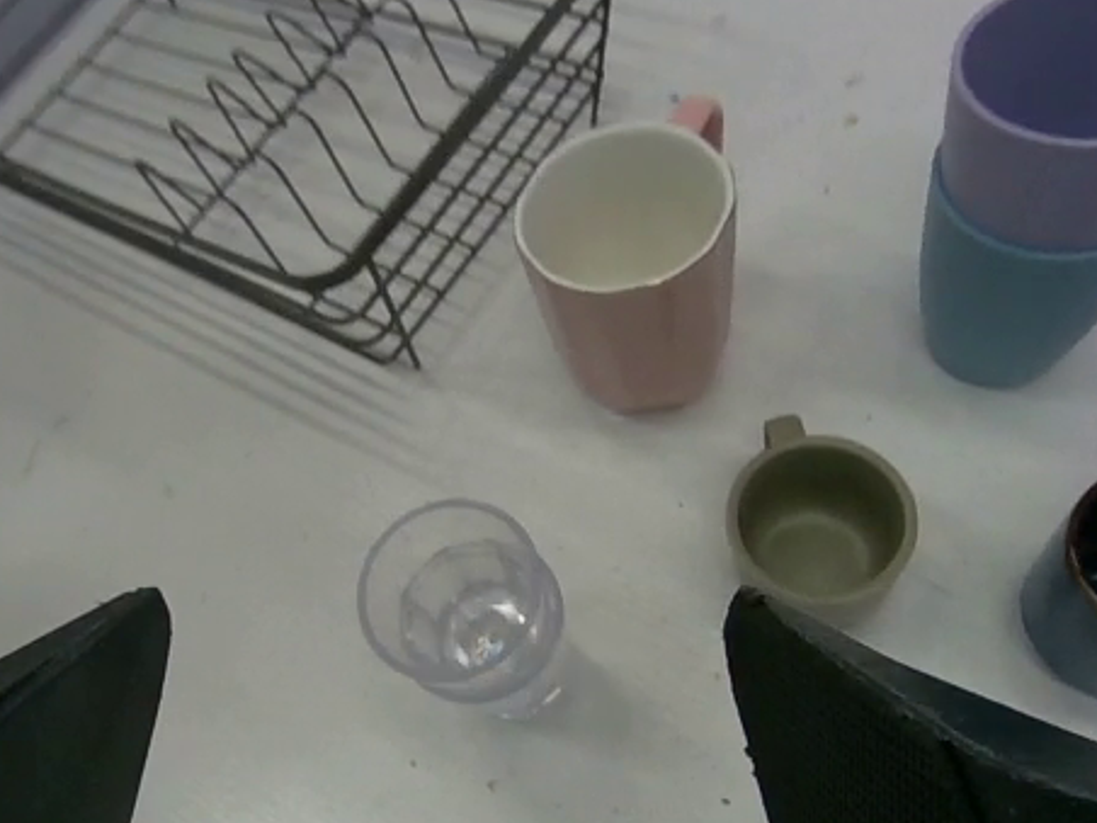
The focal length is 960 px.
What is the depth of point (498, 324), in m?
0.48
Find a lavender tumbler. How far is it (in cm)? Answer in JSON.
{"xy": [1052, 44], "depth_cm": 31.4}
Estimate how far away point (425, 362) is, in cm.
48.4
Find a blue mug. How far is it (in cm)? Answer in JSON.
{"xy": [1003, 309], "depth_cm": 34.2}
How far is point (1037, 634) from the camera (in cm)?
34.4
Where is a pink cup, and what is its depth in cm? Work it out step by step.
Pixel: (627, 214)
Edges: (611, 128), (657, 408)
Size in the image = sqrt((657 - 611)**2 + (408 - 128)**2) = 284 px
Real size ~ 11.7 cm
Distance = focal length * real size / size in the image = 960 * 11.7 / 284 = 39.5 cm
